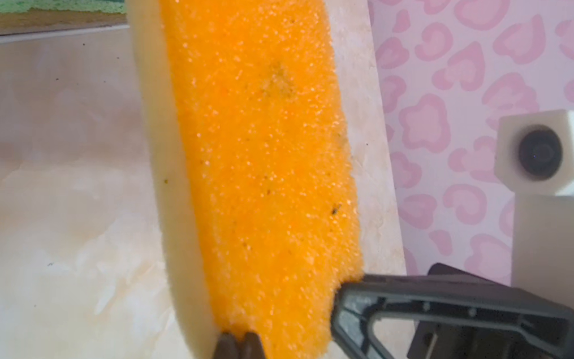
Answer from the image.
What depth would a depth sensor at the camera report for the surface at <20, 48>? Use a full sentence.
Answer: The camera sees the surface at <20, 48> at a depth of 18.4 cm.
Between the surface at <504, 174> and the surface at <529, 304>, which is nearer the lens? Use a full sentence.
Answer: For the surface at <529, 304> versus the surface at <504, 174>, closer to the camera is the surface at <529, 304>.
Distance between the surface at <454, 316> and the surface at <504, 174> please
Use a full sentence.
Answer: The direct distance between the surface at <454, 316> and the surface at <504, 174> works out to 7.4 cm.
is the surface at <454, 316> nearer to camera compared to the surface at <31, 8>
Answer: Yes.
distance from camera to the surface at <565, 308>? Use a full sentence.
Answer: Relative to the camera, the surface at <565, 308> sits at a depth of 14.8 cm.
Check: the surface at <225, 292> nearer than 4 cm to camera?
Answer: No.
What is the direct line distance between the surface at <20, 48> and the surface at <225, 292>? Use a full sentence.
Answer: The vector from the surface at <20, 48> to the surface at <225, 292> has a length of 18.3 cm.
